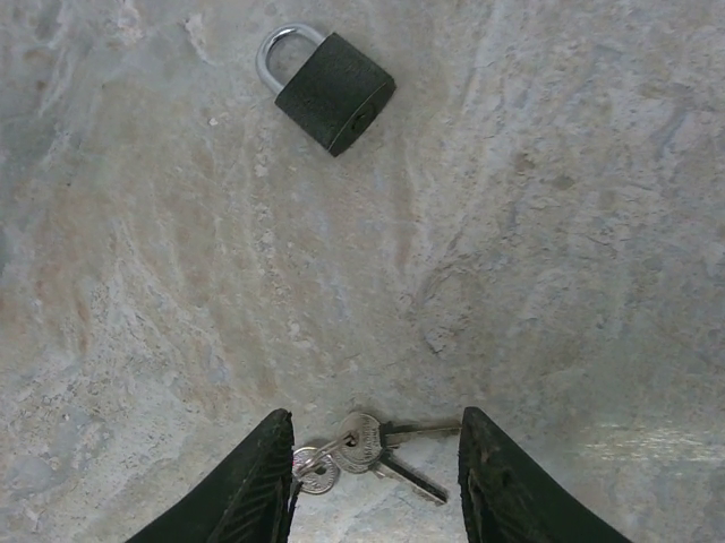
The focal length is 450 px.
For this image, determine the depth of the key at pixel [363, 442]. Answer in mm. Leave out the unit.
142
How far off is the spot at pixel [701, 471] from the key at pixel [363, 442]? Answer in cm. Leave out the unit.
9.5
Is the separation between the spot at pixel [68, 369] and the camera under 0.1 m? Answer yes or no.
no
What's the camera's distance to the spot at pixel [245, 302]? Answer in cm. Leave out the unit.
15.8
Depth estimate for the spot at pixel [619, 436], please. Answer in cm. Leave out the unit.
12.4
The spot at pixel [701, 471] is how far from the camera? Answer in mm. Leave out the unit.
119
